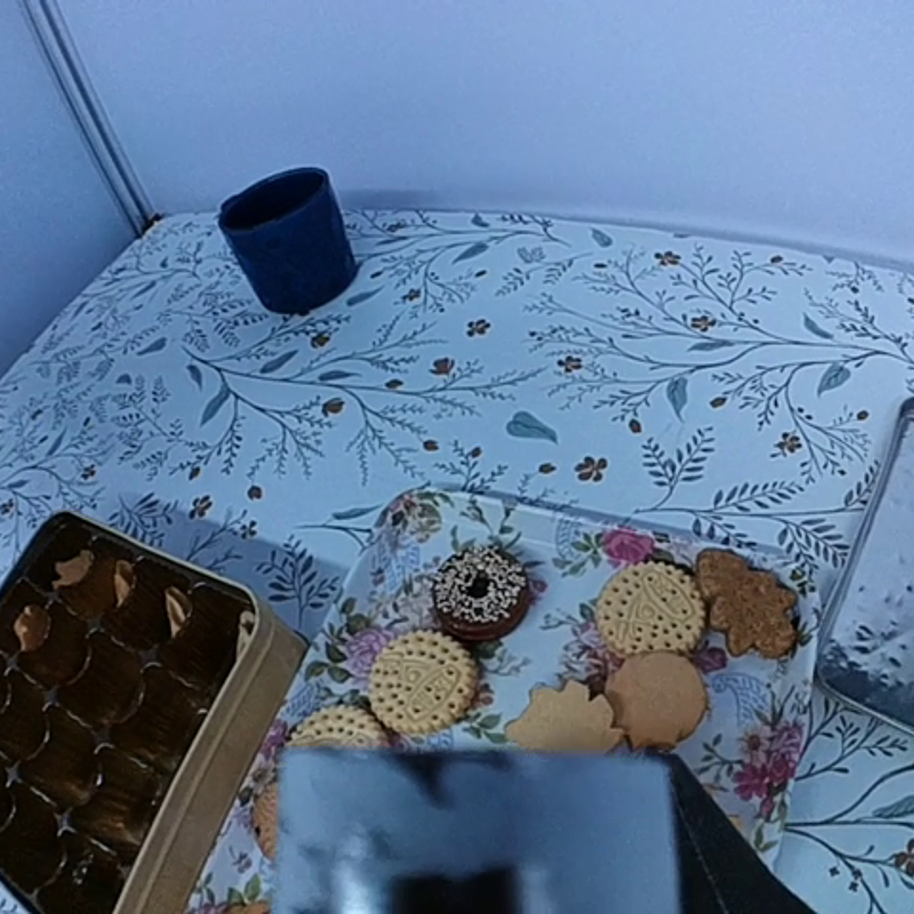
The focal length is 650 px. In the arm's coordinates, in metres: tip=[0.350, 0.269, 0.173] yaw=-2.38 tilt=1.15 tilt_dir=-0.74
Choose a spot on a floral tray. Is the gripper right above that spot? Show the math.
Floral tray: pixel (745, 747)
Where the gripper would land: (598, 860)
Gap right in the image ~ 0.062 m
Gap up in the image ~ 0.039 m
Image right, in the arm's axes = (cos(yaw), sin(yaw)) = (cos(-2.38), sin(-2.38)) = (-0.724, -0.690)
Image up, in the arm's axes = (-sin(yaw), cos(yaw)) = (0.690, -0.724)
Move = gap right * image right + gap up * image up = 0.062 * (-0.724, -0.690) + 0.039 * (0.690, -0.724) = (-0.018, -0.071) m
Target = tip + move = (0.350, 0.269) + (-0.018, -0.071) = (0.332, 0.198) m
Length of the move = sqrt((-0.018)**2 + (-0.071)**2) = 0.073 m
Lined up (within 0.02 m)? 0.073 >= 0.02, so no
